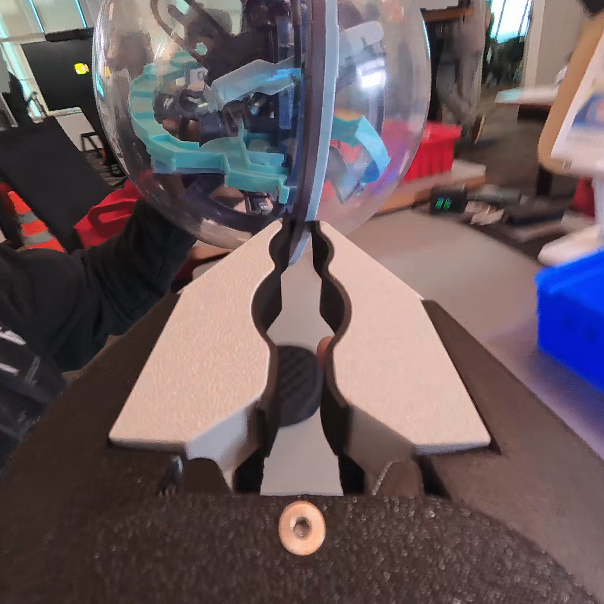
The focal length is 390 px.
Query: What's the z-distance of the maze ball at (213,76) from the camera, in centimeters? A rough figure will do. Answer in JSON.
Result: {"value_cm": 13}
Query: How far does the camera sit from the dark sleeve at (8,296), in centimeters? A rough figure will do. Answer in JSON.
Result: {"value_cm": 40}
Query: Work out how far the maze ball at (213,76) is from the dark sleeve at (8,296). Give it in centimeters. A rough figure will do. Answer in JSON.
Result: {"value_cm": 39}
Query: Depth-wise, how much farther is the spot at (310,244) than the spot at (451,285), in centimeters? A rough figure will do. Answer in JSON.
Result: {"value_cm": 19}
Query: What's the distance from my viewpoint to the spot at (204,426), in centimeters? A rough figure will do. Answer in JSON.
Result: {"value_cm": 7}
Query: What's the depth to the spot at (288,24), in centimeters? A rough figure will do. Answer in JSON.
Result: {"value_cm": 12}
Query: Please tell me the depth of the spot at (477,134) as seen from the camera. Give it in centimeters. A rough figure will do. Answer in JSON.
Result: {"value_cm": 378}
